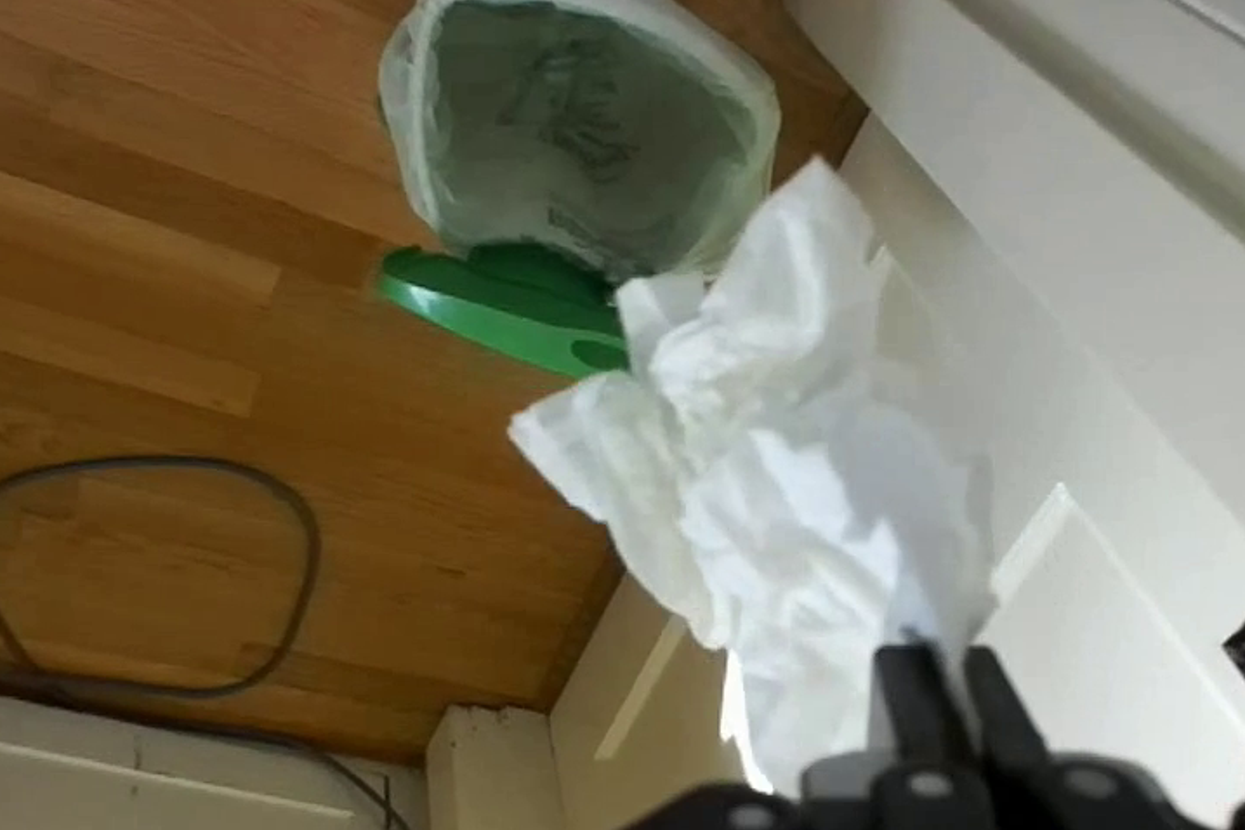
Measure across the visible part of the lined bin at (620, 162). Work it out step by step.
Real span ≈ 28.0 cm
Edge pixels: (401, 171), (771, 171)
Span in the image = 771 - 401 = 370 px
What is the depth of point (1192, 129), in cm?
63.9
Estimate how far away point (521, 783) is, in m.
1.547
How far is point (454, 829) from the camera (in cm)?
148.0
